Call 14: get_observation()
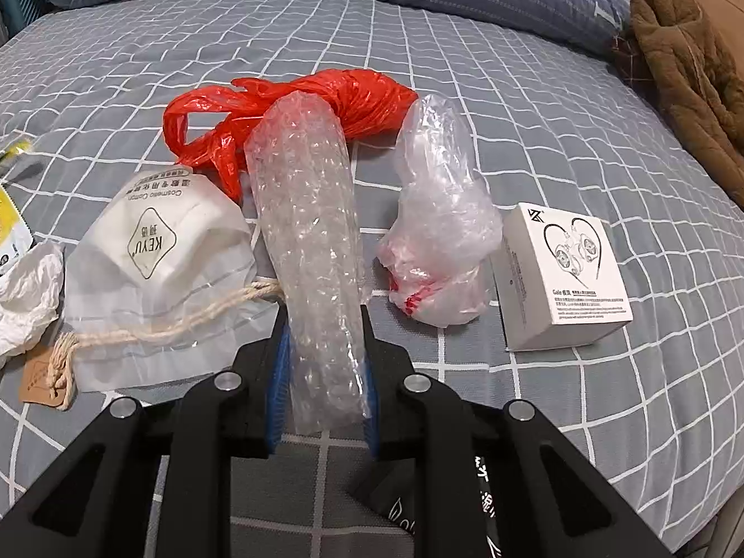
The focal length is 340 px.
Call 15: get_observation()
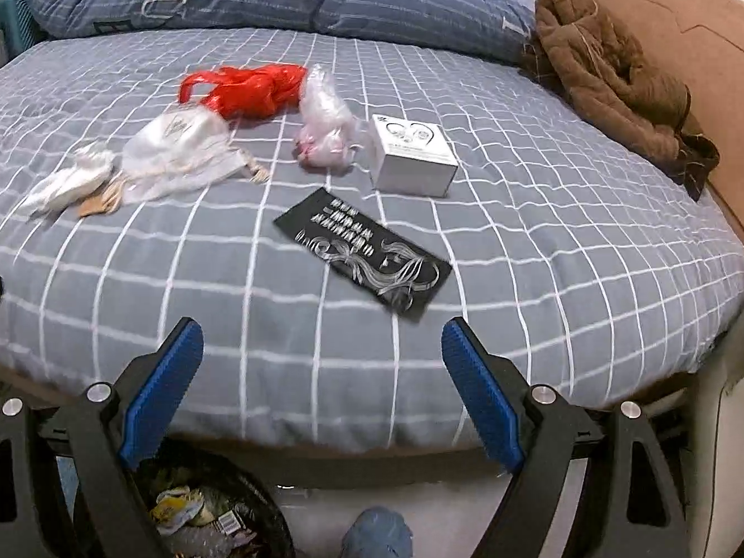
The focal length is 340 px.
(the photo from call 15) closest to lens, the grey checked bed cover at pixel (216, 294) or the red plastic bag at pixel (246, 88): The grey checked bed cover
